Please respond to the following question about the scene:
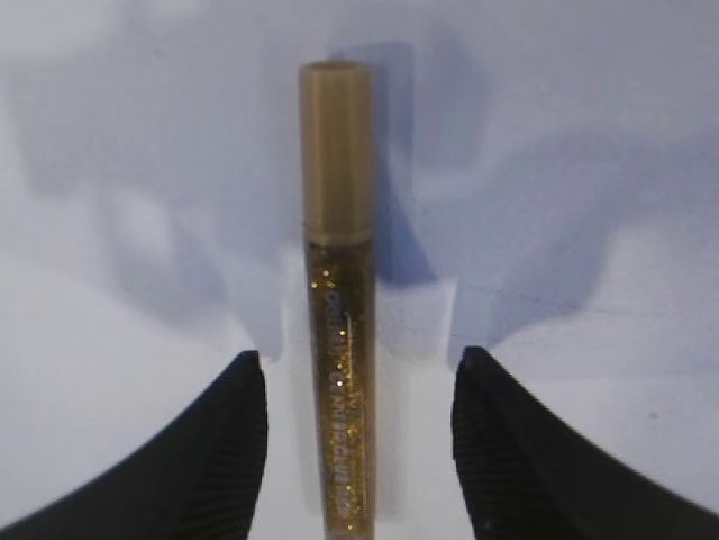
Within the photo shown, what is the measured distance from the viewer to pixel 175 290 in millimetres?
129

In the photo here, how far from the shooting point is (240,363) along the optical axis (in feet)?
0.36

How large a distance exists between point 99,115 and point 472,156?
0.244ft

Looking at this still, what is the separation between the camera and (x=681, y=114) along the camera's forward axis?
0.10m

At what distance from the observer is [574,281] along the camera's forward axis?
0.12m

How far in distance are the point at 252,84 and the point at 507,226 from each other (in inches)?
2.28

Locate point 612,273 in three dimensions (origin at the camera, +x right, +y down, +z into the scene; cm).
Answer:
(5.3, 0.5, 11.7)

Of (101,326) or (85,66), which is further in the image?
(101,326)

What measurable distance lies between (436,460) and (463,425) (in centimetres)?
4.3

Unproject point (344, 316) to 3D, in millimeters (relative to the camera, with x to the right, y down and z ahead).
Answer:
(-4, 14, 114)

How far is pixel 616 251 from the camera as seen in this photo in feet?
0.37

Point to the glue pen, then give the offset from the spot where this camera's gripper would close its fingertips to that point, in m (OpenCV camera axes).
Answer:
[339, 326], offset (-0.003, -0.009, -0.006)

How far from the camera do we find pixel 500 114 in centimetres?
10.3

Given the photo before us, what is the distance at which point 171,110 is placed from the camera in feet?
0.36

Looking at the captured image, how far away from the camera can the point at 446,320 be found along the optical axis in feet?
0.41

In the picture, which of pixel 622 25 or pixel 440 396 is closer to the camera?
pixel 622 25

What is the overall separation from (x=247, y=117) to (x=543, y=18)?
57 millimetres

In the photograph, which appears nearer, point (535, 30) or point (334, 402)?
point (535, 30)
